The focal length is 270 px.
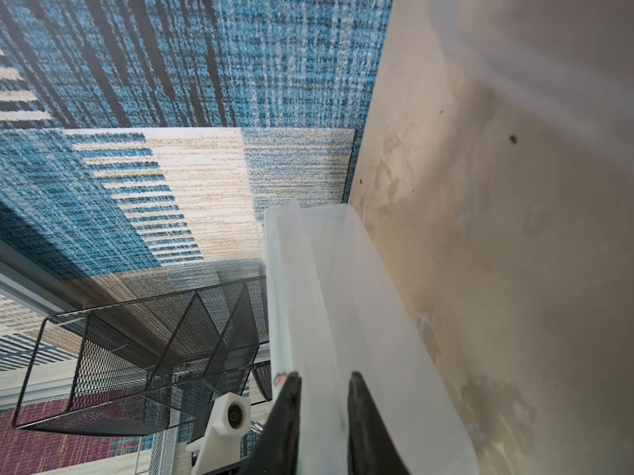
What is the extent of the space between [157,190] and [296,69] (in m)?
0.19

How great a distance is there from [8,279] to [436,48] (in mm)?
446

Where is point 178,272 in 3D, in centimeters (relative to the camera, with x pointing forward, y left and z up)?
(42.7, 21.6, -5.1)

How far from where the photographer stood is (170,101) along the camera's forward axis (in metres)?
0.23

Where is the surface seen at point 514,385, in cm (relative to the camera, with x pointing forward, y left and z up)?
(9.4, -7.1, -4.9)

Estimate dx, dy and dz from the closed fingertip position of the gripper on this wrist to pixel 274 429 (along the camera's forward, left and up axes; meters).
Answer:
(-0.026, 0.015, 0.004)

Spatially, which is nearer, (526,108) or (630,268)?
(630,268)

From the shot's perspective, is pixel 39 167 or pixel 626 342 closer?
pixel 626 342

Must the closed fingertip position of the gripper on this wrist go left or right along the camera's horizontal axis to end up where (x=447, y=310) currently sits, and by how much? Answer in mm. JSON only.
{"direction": "right", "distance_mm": 60}

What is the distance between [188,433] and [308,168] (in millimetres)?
690

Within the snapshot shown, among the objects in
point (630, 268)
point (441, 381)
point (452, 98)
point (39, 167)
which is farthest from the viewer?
point (39, 167)

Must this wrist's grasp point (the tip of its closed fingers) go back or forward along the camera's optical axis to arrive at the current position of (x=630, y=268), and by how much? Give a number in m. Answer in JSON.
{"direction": "back", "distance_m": 0.037}

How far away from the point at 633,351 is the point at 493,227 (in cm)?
4.7

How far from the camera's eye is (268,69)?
0.709 feet

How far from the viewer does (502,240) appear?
0.306 feet

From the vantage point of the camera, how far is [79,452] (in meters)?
0.63

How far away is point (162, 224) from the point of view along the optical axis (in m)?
0.34

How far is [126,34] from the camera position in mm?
187

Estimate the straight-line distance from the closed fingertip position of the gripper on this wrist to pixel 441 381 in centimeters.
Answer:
7.4

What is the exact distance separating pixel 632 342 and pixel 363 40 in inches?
8.84

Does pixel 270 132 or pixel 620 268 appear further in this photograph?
pixel 270 132

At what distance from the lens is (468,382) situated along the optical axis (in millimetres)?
118

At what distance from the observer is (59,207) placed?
293 millimetres

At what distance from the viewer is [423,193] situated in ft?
0.46

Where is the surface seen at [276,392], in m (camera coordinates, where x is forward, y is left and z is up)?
(0.098, 0.014, -0.052)

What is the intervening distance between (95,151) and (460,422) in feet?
1.11

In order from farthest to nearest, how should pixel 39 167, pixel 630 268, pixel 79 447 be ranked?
pixel 79 447 → pixel 39 167 → pixel 630 268
